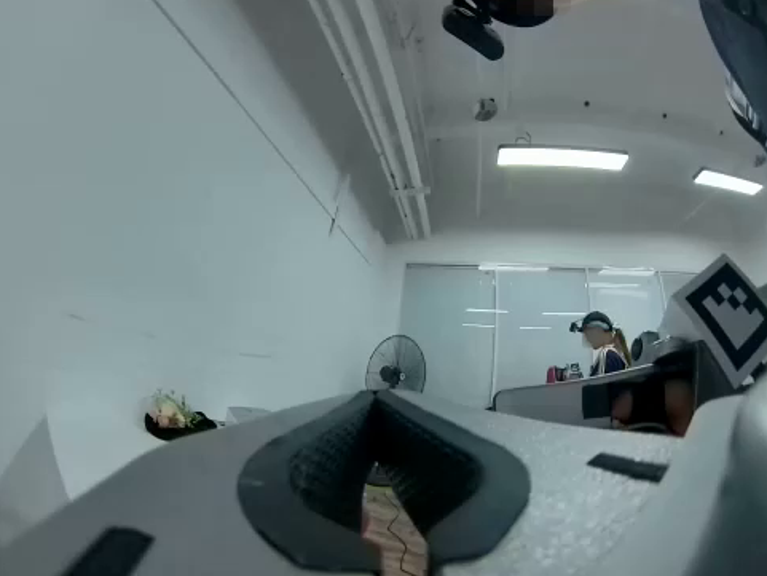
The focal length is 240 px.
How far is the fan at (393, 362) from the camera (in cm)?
243.0
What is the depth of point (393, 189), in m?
2.230
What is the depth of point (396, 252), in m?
3.129
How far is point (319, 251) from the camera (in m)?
1.728
